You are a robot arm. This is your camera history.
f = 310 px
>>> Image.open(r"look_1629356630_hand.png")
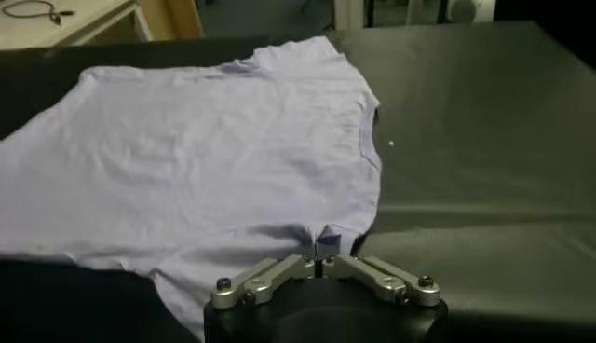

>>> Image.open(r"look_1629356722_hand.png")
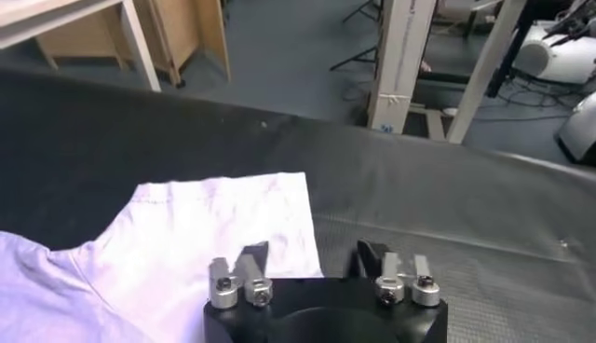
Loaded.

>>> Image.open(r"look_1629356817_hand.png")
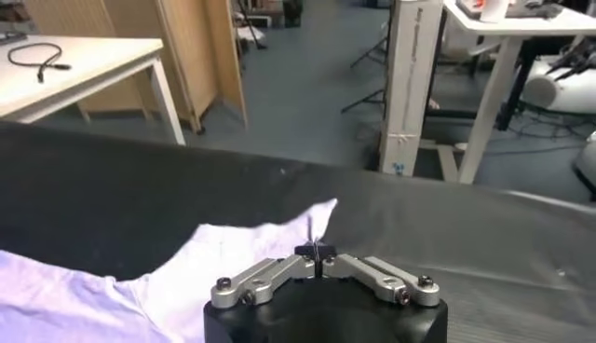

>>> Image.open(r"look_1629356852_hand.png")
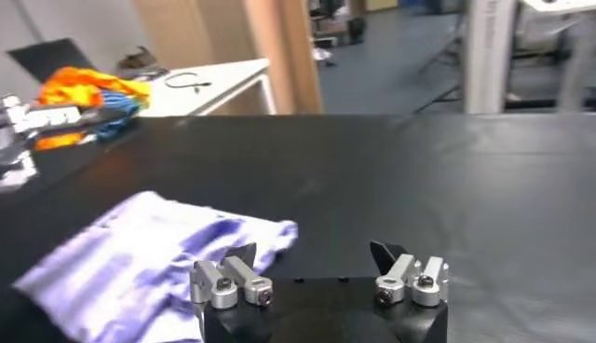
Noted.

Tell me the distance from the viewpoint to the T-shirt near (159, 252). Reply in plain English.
The camera is 34.1 cm from the T-shirt near (159, 252).
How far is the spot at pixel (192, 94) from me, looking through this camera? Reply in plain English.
I'd estimate 105.8 cm.
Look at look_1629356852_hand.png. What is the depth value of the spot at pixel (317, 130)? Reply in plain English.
59.7 cm from the camera.
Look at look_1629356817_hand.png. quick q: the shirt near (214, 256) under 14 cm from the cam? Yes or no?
No.
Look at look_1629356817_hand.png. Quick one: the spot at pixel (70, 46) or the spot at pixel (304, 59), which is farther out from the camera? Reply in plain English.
The spot at pixel (304, 59) is farther.
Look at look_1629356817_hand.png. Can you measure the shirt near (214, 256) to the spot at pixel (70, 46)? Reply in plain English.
About 112.6 cm.
